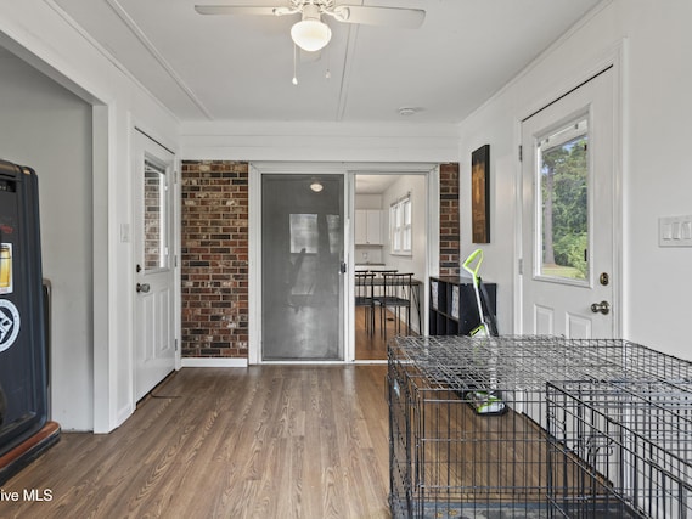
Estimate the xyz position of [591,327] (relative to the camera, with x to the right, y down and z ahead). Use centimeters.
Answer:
(127, 35, 226)

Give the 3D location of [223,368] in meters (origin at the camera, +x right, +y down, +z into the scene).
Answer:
(-1.19, 1.06, 4.10)

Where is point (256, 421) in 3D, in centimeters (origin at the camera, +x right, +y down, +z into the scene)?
(-60, 108, 284)

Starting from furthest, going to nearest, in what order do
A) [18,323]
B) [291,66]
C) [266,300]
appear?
[266,300]
[291,66]
[18,323]

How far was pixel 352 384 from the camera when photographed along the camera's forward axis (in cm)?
367

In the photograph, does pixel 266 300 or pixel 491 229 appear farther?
pixel 266 300

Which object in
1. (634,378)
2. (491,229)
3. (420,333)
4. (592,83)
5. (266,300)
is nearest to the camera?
(634,378)

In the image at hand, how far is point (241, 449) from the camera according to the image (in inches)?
96.2

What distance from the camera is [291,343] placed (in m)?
4.32

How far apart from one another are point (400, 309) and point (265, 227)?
3.22m

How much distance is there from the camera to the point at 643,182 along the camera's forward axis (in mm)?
1912

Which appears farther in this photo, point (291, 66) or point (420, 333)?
point (420, 333)

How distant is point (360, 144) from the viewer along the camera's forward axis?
13.7ft

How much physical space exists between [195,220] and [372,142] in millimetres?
1886

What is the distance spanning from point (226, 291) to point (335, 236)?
3.94 feet

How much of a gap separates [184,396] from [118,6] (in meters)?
2.64

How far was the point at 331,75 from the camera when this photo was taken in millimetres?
2987

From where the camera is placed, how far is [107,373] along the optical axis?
263 centimetres

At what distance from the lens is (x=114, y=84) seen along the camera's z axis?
271 cm

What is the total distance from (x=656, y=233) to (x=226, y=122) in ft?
11.5

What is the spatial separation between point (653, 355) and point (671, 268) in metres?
0.36

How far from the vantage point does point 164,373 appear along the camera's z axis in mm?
3706

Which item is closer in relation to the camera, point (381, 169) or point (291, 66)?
point (291, 66)
